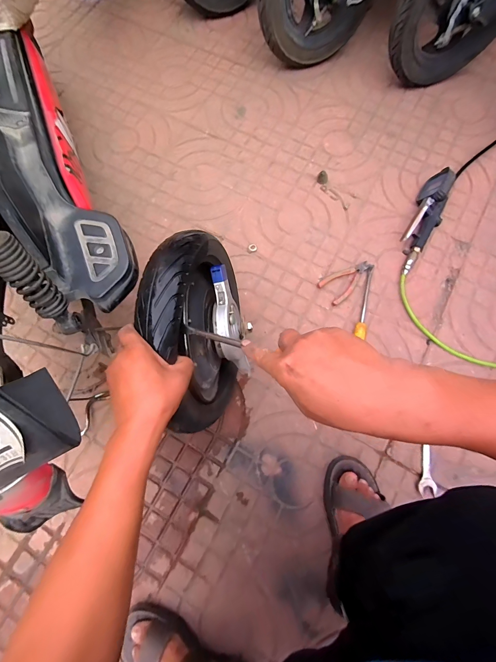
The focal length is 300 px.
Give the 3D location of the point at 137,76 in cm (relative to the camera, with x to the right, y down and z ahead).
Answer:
(-37.1, -85.4, 99.4)

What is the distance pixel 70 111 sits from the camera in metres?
0.97

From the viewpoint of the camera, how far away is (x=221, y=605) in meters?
0.60

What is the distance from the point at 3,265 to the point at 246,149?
771 millimetres

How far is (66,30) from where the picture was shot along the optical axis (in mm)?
1077

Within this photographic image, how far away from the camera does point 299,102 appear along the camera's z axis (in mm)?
940

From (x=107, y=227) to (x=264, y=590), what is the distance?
755mm

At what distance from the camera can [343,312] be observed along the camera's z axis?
2.457 feet

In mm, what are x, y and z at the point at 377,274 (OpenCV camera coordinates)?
(338, -148, 771)

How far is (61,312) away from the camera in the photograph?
0.42 meters

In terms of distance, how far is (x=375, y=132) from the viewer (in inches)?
35.22

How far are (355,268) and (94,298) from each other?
2.020ft

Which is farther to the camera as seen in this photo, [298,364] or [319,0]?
[319,0]

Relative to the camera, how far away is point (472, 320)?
75.3 cm

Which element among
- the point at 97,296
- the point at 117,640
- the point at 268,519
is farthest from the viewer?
the point at 268,519

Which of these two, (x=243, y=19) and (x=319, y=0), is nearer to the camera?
(x=319, y=0)

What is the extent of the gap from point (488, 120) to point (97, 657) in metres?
1.40

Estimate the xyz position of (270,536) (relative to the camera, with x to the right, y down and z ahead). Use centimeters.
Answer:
(4.8, 43.1, 62.3)

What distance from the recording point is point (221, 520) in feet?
2.08

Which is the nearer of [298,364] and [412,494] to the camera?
[298,364]

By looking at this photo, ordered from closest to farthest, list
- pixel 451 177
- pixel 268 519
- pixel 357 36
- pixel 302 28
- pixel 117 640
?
pixel 117 640 → pixel 268 519 → pixel 451 177 → pixel 302 28 → pixel 357 36

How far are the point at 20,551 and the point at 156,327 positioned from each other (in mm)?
633

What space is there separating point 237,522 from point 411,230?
807 millimetres
